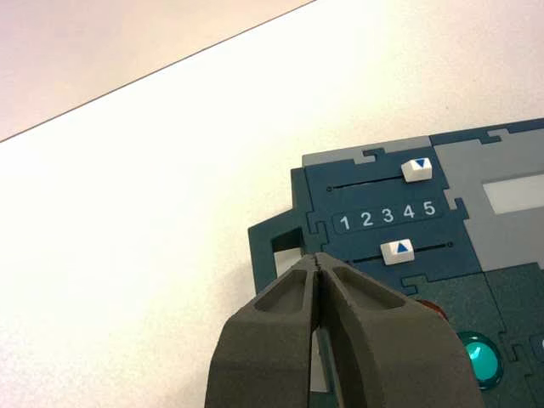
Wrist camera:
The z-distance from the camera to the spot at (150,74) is 17.3 inches.
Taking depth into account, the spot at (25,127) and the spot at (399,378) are 18.4 inches apart.
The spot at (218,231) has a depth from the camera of 13.7 inches.
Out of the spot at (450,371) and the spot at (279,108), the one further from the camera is the spot at (279,108).
